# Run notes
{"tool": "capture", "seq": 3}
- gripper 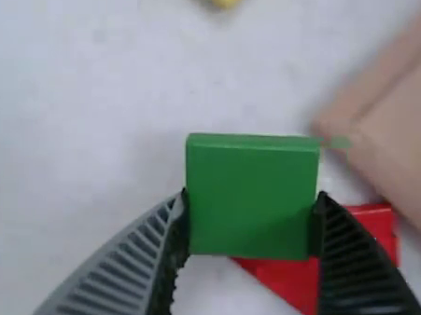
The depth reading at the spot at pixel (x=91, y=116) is 161 mm.
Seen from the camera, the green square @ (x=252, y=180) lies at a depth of 115 mm.
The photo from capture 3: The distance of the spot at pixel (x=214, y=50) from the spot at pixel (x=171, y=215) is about 67 mm.
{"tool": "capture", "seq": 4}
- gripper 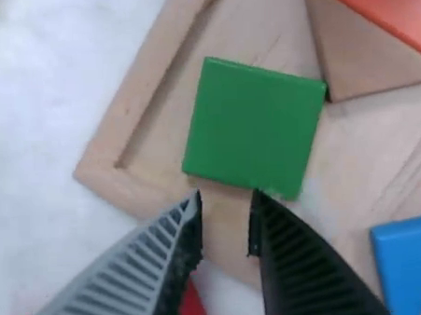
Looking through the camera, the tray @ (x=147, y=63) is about 125 mm away.
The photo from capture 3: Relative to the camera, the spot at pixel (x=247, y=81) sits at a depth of 150 mm.
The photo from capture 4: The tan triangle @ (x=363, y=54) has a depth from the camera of 115 mm.
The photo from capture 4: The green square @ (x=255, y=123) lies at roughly 123 mm from the camera.
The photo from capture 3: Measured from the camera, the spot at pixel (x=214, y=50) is 150 mm away.
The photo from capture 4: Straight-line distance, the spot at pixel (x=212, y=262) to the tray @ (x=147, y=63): 65 mm.
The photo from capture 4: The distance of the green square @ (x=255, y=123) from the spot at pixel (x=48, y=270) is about 86 mm.
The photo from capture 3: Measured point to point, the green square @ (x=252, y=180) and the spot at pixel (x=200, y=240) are 24 mm apart.
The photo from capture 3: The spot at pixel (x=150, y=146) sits 159 mm from the camera.
